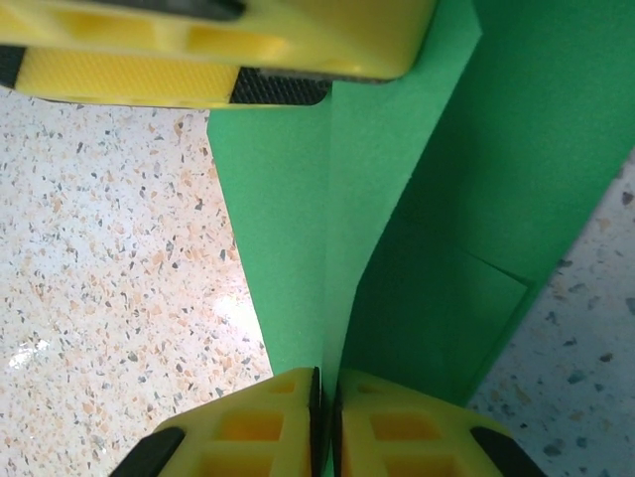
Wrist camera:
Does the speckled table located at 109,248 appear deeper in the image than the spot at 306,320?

Yes

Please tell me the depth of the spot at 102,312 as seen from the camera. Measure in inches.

5.4 inches

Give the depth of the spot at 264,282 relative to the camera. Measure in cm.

10.8 centimetres

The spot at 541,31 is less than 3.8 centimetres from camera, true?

No

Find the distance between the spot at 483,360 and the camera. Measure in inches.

3.3 inches

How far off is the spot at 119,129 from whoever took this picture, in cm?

13.1 centimetres

